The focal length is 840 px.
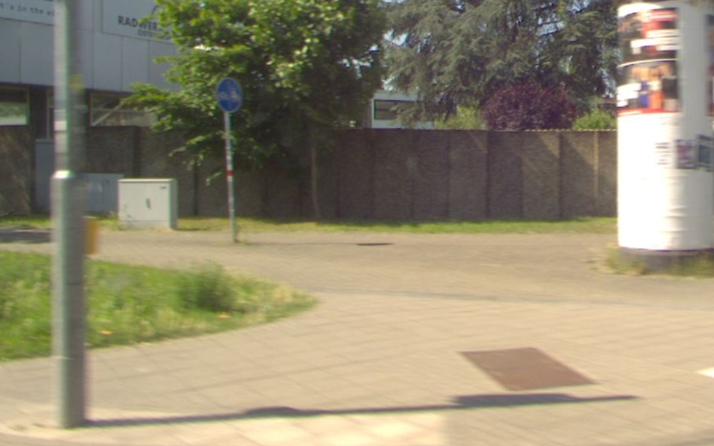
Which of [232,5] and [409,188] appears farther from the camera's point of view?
[409,188]

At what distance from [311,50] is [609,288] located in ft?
38.2

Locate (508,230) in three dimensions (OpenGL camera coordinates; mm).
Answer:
(3244, -182, -17916)

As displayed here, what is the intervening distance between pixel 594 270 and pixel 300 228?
8403 mm

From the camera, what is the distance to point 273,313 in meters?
8.60

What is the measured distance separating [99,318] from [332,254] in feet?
21.8

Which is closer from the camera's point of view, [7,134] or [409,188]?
[409,188]

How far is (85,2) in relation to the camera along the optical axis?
203 inches

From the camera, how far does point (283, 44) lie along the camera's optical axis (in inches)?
788

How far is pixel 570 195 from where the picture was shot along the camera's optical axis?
22.5 meters

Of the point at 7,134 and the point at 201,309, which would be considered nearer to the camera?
the point at 201,309

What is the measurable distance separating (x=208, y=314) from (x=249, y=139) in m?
12.9

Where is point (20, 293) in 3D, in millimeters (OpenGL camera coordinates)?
(-3296, -647, -9492)

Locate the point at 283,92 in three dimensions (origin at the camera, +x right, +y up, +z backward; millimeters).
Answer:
(-1604, 2891, -19894)

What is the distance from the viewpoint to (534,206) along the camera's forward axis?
2249 cm

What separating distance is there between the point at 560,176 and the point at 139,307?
52.9 feet

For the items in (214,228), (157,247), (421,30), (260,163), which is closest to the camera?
(157,247)

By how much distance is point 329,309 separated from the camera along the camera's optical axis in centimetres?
888

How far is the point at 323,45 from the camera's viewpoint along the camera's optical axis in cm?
1969

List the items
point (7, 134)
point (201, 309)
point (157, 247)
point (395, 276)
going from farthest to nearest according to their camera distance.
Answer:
point (7, 134), point (157, 247), point (395, 276), point (201, 309)

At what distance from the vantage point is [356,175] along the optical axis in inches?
926

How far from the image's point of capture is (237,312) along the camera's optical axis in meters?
8.49

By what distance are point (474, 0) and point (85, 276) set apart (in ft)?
165
